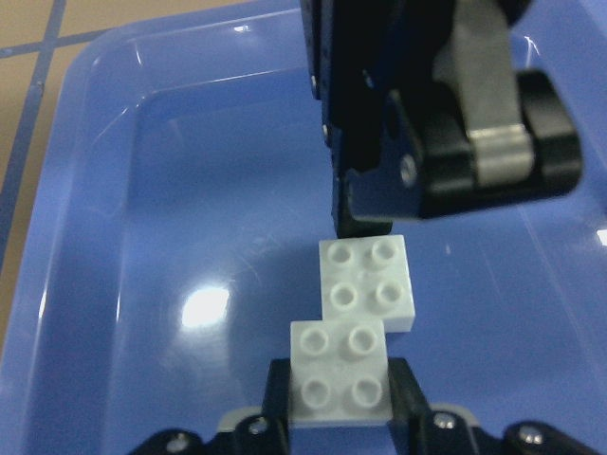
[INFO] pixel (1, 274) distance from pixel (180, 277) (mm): 87
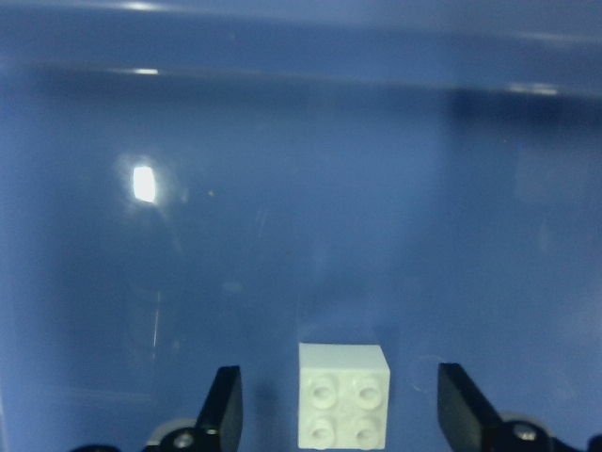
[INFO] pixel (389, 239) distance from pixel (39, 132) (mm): 132
